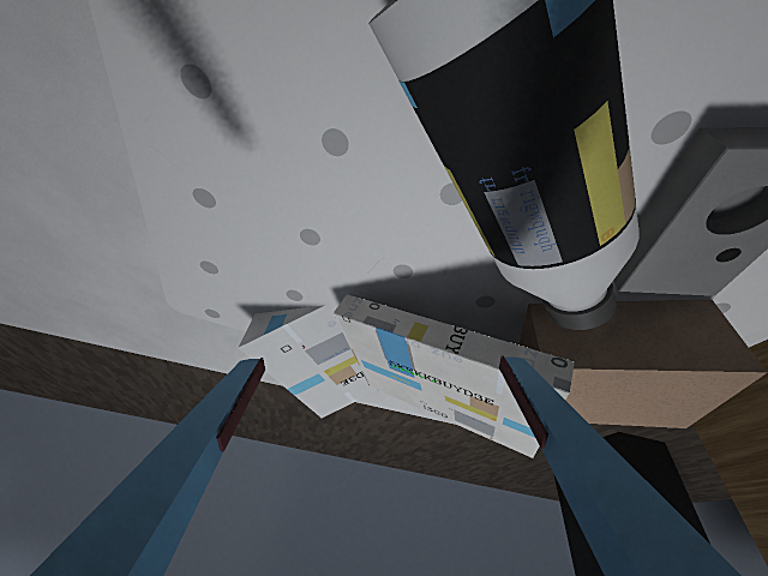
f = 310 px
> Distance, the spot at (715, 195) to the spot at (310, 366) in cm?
25.9 centimetres
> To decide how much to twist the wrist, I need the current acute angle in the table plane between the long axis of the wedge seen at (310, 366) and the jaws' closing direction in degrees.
72°
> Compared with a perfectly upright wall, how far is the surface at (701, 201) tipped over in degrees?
90°
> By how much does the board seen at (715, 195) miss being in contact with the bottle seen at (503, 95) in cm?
1.0 centimetres
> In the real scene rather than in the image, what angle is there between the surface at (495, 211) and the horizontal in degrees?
35°
